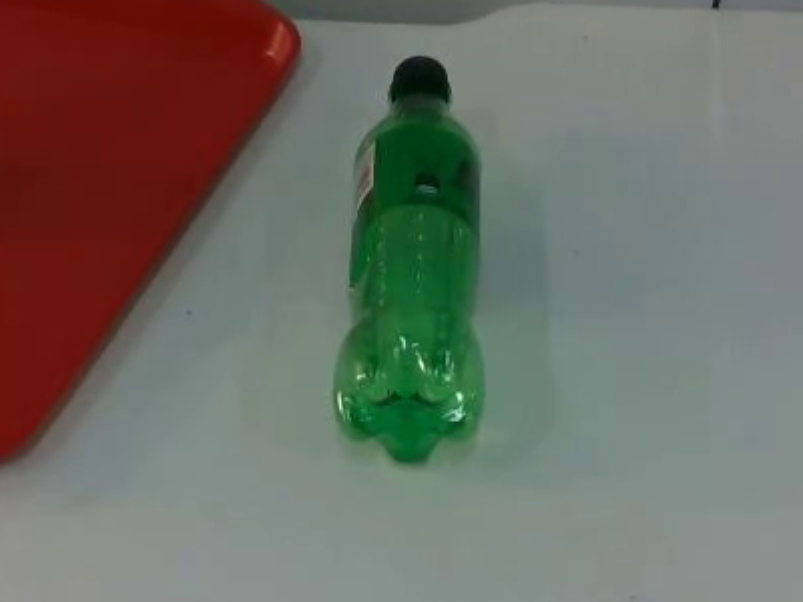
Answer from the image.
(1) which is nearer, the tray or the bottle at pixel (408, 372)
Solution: the bottle
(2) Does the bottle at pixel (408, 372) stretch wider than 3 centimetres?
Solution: yes
